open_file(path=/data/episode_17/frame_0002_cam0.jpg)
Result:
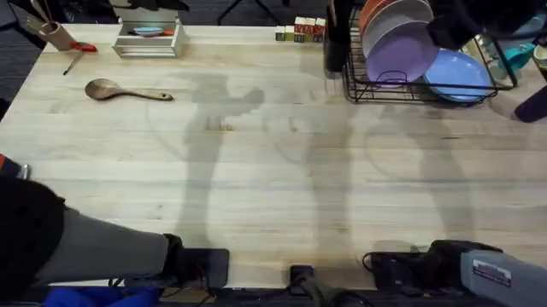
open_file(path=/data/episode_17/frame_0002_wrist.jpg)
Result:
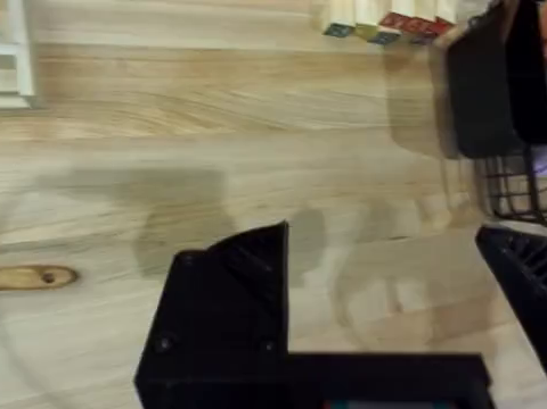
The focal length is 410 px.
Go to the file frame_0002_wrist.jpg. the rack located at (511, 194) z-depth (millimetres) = 552
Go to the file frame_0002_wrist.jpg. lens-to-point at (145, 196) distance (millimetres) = 415
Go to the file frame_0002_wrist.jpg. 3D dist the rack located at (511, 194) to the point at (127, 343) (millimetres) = 508
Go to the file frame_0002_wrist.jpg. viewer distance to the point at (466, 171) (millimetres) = 542
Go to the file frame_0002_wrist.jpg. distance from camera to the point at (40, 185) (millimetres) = 388
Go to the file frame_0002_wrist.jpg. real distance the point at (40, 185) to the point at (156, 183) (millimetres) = 101
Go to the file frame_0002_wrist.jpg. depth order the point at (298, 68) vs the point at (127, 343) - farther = point at (298, 68)
